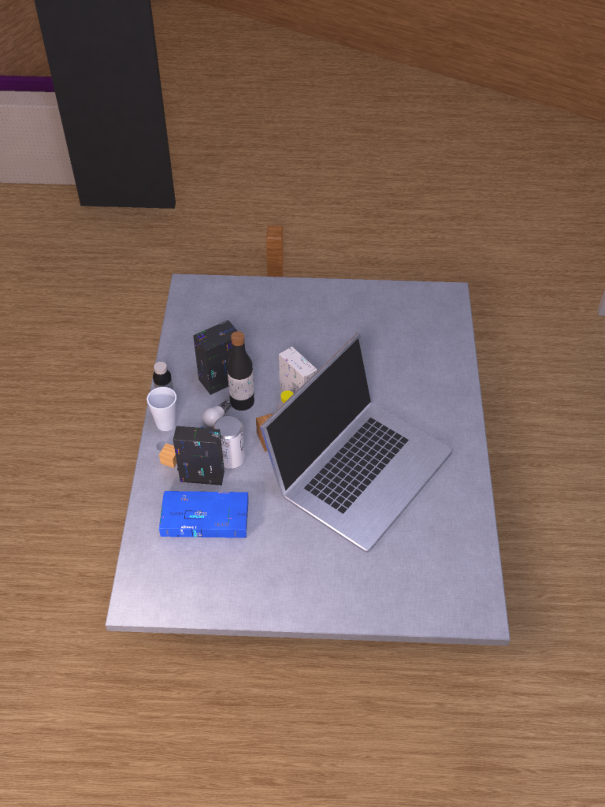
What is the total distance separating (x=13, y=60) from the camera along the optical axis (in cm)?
428.9

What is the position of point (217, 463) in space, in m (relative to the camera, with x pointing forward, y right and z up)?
(1.997, -0.189, -0.132)

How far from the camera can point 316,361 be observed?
231.2 centimetres

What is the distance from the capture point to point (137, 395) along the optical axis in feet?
10.50

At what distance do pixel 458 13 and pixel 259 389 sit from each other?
288.0 cm

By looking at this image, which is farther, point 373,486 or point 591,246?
point 591,246

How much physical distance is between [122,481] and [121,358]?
549mm

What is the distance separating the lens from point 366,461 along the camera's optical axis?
2.10 m

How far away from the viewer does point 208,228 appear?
378.8 cm

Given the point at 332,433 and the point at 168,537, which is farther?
the point at 332,433

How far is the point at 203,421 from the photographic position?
2.16m

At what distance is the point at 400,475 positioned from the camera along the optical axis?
2070 mm

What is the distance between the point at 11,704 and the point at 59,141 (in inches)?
92.53

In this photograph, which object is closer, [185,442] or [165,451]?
[185,442]

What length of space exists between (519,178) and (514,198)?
0.15 m

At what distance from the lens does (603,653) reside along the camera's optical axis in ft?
8.50

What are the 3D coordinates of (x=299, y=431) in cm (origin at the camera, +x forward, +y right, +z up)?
(200.3, -0.6, -6.2)

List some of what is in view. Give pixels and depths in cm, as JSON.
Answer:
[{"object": "cup", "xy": [163, 407], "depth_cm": 217.0}, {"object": "can", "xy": [231, 440], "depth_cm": 200.9}]
